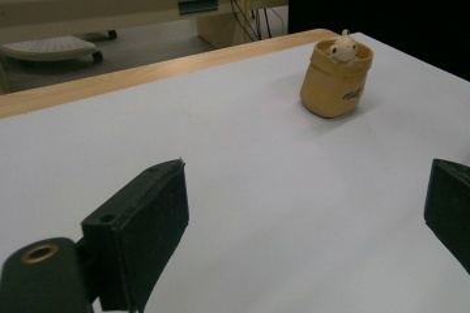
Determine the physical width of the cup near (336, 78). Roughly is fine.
around 74 millimeters
